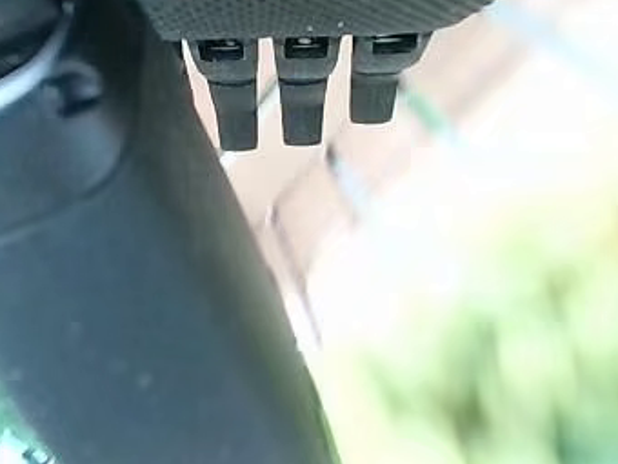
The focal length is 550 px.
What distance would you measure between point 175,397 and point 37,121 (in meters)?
0.043

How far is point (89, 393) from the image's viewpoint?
0.229 ft

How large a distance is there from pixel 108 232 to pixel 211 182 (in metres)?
0.017

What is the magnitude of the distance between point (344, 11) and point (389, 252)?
25.9 centimetres

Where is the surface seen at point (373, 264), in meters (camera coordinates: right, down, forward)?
(0.036, 0.018, 0.332)

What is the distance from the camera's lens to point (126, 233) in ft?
0.197

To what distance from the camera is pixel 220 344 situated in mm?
76

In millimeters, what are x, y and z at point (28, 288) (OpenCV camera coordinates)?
(-32, 6, 59)

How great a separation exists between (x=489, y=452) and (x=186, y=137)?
161 mm

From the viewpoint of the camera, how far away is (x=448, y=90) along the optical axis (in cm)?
33.0

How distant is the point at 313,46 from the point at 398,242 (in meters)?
0.210

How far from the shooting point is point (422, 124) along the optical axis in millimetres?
336

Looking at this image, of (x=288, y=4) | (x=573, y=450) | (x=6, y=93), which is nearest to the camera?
(x=6, y=93)

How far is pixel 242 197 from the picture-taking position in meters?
0.396

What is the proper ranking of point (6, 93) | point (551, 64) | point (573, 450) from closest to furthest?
point (6, 93) → point (573, 450) → point (551, 64)

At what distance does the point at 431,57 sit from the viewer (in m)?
0.348

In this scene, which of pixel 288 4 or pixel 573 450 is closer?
pixel 288 4

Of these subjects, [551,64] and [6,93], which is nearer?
[6,93]

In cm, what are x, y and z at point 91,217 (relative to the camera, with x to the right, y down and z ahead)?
(-2.4, -0.2, 5.7)

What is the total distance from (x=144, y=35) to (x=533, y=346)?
0.582 ft

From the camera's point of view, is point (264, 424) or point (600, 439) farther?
point (600, 439)

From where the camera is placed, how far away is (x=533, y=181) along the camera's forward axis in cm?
27.2

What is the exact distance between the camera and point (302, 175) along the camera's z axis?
1.306 feet
